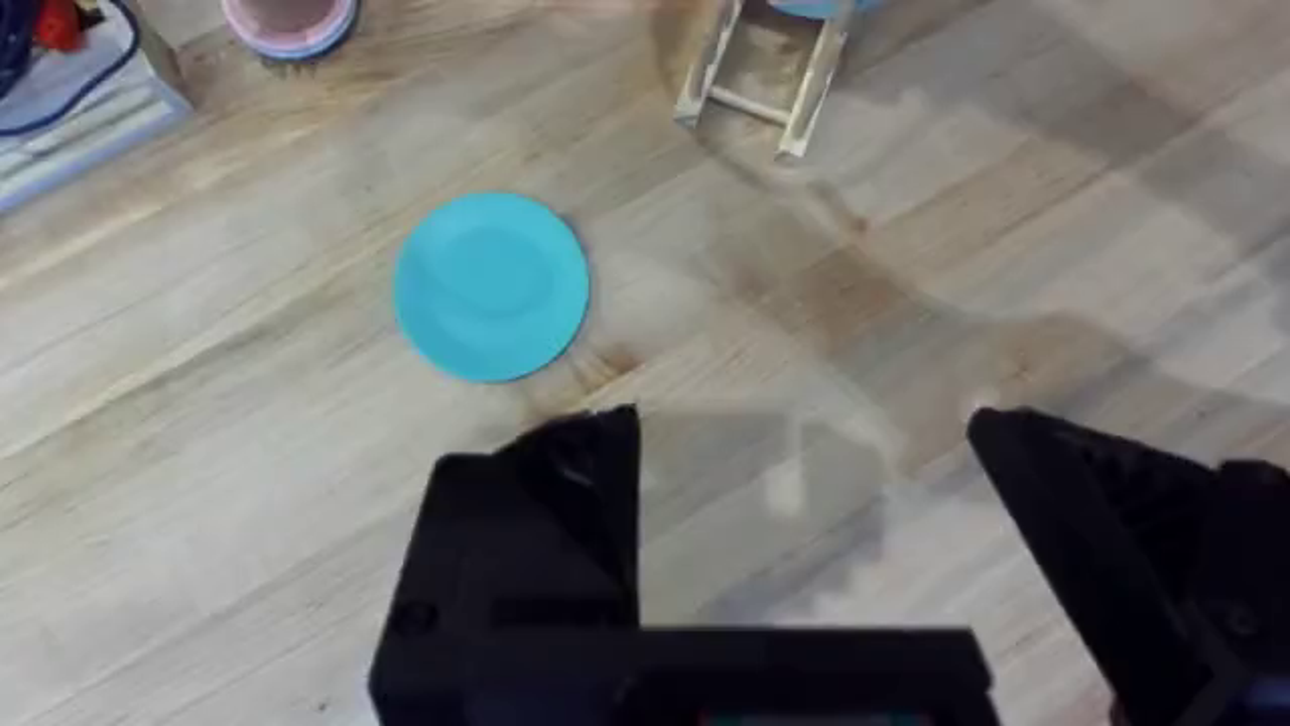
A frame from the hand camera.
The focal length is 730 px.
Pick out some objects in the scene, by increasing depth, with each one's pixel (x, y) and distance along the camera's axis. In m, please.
- blue plate: [488, 287], 0.437 m
- small wooden stand: [799, 122], 0.461 m

